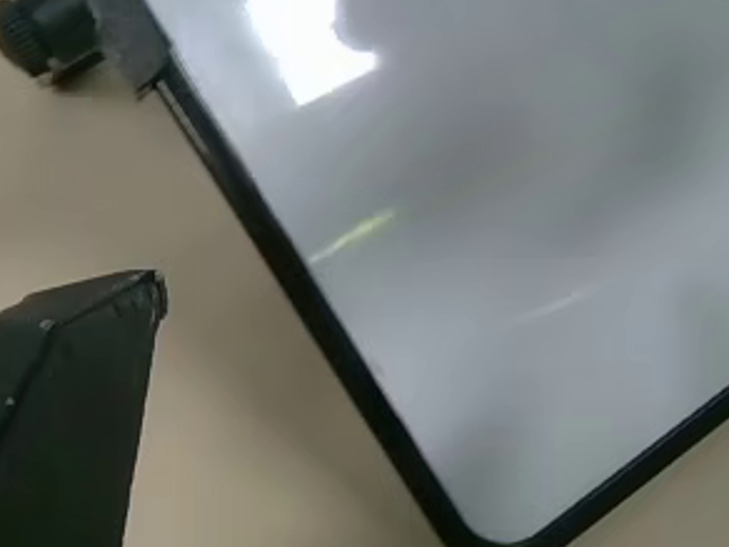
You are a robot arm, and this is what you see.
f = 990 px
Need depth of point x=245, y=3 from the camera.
Roughly 14.8cm from the viewpoint.
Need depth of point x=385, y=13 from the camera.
Roughly 15.4cm from the viewpoint.
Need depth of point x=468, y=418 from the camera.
Roughly 15.4cm from the viewpoint.
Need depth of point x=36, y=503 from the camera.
Roughly 7.2cm from the viewpoint.
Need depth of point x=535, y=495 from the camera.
Roughly 15.6cm from the viewpoint.
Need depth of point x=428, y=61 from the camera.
Roughly 15.5cm from the viewpoint.
